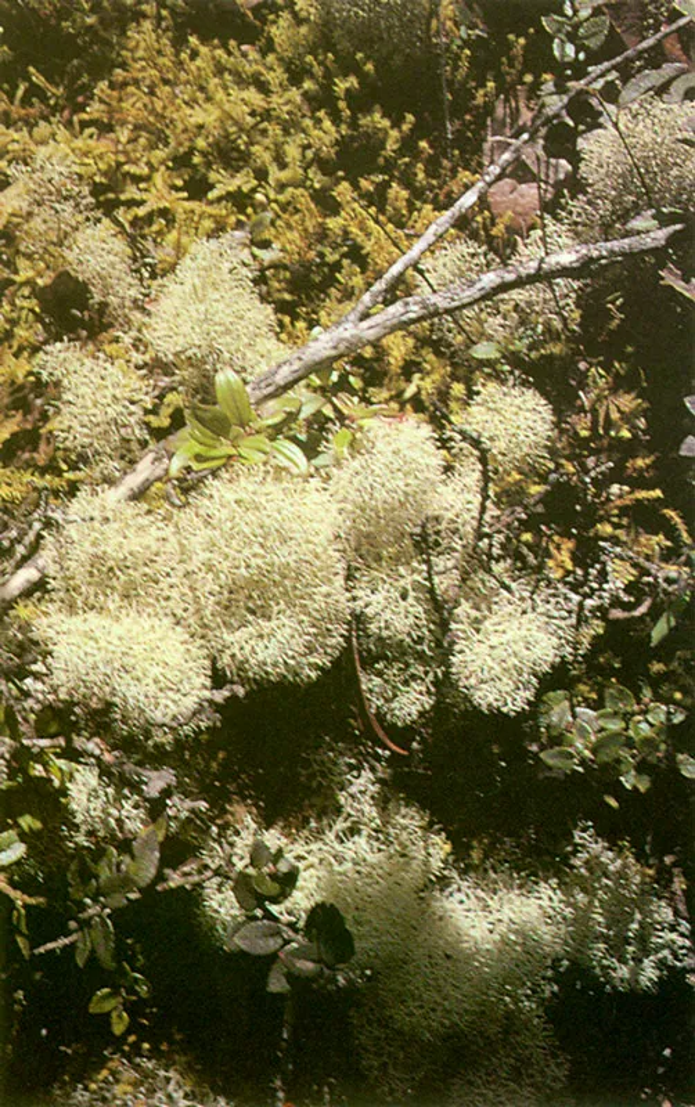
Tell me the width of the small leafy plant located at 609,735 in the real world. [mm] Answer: Around 59 mm, I'd say.
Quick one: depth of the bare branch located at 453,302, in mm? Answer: I'd say 490 mm.
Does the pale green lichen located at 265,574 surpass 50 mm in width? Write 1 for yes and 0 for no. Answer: 1
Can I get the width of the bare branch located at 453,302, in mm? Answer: Probably around 8 mm.
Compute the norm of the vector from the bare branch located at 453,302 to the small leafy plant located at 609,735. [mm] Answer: Just about 175 mm.
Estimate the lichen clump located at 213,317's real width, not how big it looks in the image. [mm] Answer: 57 mm or so.
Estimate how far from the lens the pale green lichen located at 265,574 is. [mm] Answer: 473 mm, roughly.
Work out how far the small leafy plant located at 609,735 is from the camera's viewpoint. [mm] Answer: Around 492 mm.
